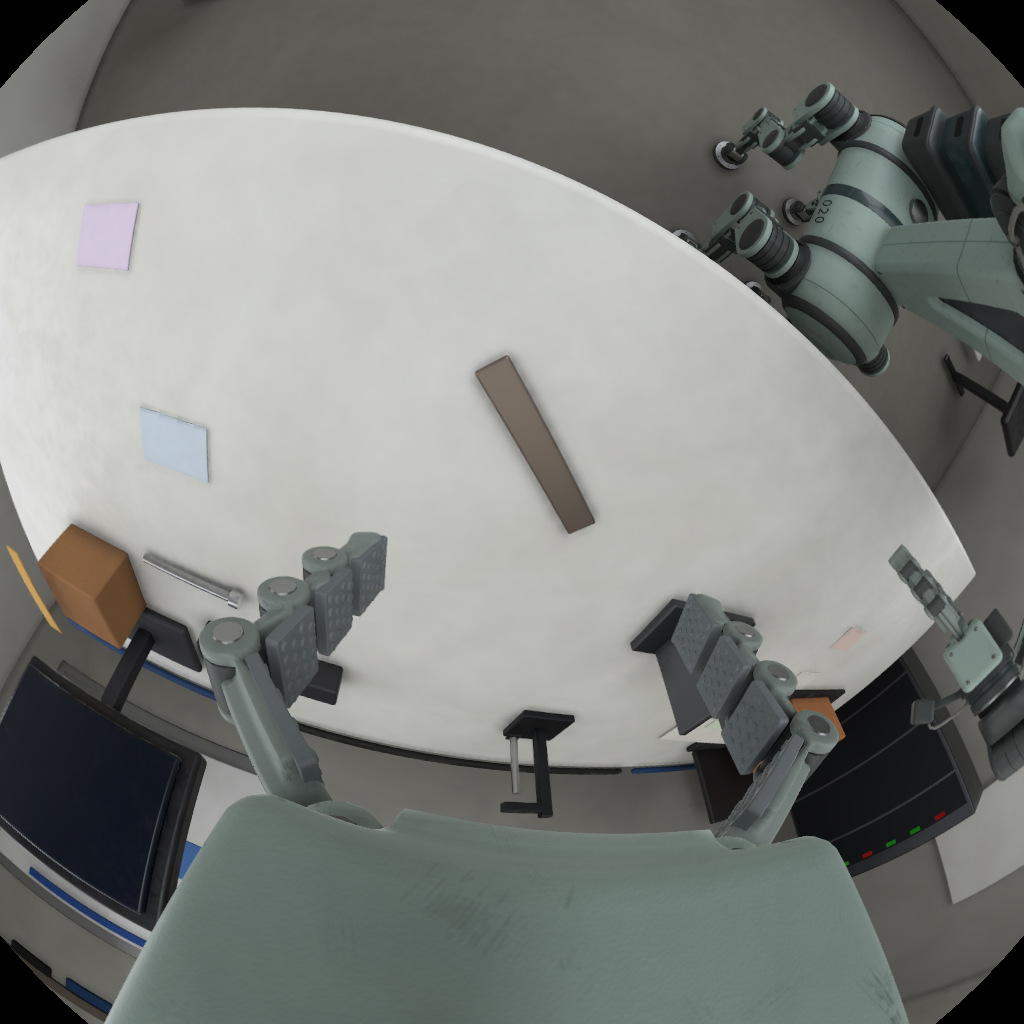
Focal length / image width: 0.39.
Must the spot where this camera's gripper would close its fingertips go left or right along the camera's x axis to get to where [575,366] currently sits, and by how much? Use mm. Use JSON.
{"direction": "right", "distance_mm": 50}

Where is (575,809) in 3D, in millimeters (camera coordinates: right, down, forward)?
(328, 1537, 1656)

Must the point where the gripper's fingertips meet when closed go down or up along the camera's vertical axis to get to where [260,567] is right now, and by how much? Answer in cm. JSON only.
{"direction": "down", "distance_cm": 5.0}

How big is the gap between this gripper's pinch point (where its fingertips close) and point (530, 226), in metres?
0.303

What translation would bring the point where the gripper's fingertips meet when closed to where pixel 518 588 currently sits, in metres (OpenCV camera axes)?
(-0.001, 0.072, 0.384)

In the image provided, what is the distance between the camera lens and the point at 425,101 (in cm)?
62.0

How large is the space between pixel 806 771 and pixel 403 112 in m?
1.280

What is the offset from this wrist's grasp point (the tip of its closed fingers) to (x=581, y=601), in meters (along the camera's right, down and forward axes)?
(0.089, 0.097, 0.406)

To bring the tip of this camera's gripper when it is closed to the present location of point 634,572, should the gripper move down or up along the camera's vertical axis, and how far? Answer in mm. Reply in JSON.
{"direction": "down", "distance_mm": 52}

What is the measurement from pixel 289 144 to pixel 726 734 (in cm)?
48.6

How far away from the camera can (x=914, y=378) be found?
1.050 meters

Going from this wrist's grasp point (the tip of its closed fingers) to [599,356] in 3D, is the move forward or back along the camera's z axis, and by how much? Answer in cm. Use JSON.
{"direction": "forward", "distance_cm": 20.6}

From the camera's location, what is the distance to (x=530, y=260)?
0.298 meters

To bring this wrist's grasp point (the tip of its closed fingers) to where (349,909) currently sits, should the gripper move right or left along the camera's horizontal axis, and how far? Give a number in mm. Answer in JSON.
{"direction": "left", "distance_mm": 24}

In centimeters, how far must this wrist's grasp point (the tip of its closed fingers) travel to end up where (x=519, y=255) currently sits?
29.1

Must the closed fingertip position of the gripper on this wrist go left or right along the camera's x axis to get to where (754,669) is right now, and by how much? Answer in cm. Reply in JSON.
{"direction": "right", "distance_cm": 6.3}

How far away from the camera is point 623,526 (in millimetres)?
475

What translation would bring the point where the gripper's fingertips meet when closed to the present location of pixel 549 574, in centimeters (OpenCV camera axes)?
(4.0, 5.1, 37.1)

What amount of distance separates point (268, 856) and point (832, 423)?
590mm

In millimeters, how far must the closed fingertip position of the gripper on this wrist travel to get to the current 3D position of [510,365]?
260
